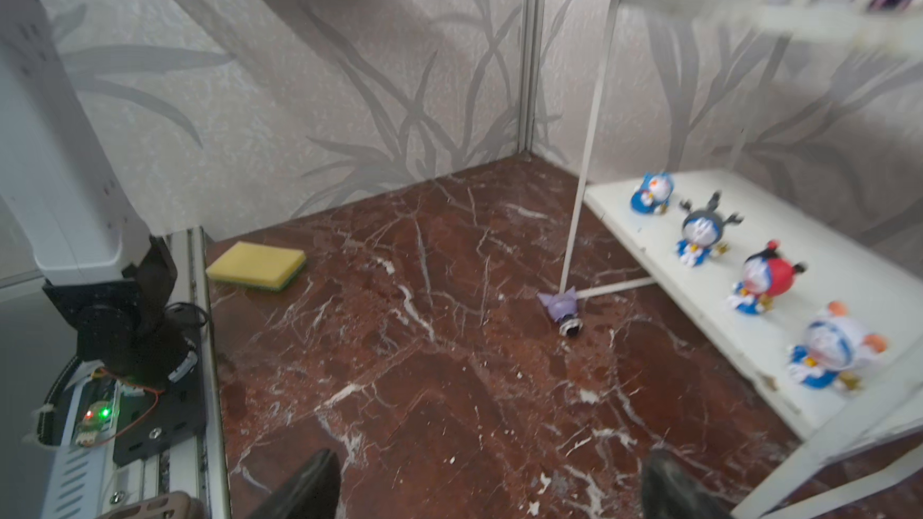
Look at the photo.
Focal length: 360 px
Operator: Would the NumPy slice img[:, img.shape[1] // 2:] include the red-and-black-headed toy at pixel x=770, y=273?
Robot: Yes
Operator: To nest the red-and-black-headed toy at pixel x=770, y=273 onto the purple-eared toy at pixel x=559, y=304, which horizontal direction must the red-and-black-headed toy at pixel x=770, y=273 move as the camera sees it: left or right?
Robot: Left
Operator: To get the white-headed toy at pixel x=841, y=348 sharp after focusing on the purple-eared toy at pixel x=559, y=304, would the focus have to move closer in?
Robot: Yes
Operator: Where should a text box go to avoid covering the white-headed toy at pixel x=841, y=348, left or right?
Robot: Left
